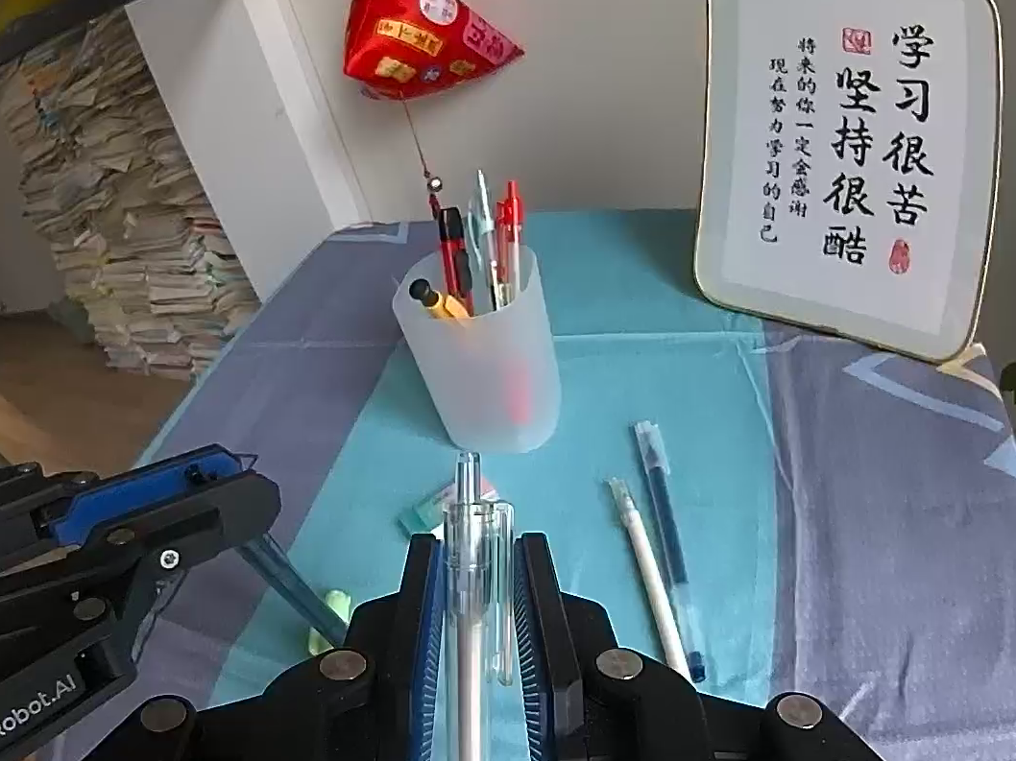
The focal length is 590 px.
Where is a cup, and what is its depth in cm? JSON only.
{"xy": [489, 368], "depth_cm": 28.3}
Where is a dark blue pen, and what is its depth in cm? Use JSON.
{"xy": [654, 460], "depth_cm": 28.9}
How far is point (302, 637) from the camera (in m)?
0.27
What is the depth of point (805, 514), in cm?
24.5
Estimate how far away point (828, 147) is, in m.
0.28
